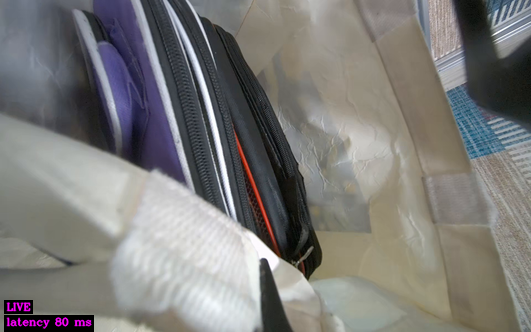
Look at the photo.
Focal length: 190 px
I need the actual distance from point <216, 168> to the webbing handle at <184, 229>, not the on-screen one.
approximately 2.2 inches

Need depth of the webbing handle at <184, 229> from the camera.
approximately 2.2 inches

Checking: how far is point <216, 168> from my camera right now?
approximately 4.3 inches

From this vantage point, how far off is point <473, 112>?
approximately 21.3 inches

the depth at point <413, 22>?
approximately 5.4 inches

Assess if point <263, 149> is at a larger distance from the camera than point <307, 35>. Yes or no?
no

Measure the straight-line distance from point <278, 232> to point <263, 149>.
approximately 2.5 inches

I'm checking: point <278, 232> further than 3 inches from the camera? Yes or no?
yes

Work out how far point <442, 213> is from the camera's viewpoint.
approximately 5.9 inches

